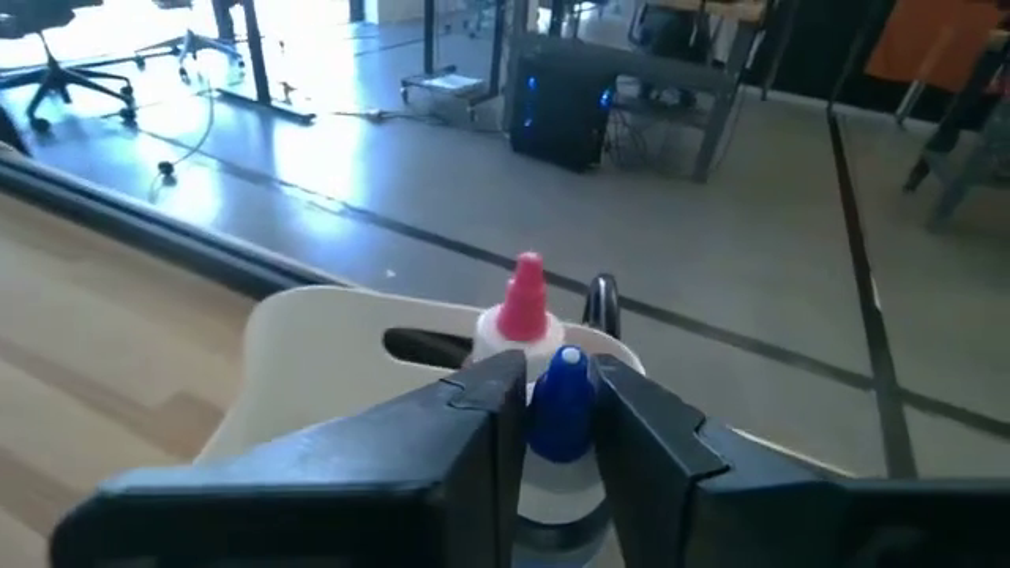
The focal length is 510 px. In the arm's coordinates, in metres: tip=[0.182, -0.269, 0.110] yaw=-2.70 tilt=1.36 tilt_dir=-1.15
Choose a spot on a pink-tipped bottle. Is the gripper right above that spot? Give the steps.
Pink-tipped bottle: at (524, 300)
Spot straight below the gripper: below the picture
Gap right in the picture ≈ -0.007 m
Gap up in the picture ≈ 0.037 m
Picture right, in the arm's axes = (cos(yaw), sin(yaw)) = (cos(-2.70), sin(-2.70)) = (-0.904, -0.427)
Picture up, in the arm's axes = (-sin(yaw), cos(yaw)) = (0.427, -0.904)
Move = gap right × picture right + gap up × picture up = -0.007 × (-0.904, -0.427) + 0.037 × (0.427, -0.904) = (0.022, -0.030) m
New position = tip + move = (0.182, -0.269) + (0.022, -0.030) = (0.204, -0.299) m
Length of the move = √(0.022² + (-0.030)²) = 0.037 m
Lined up (within 0.02 m)? 0.037 ≥ 0.02, so no
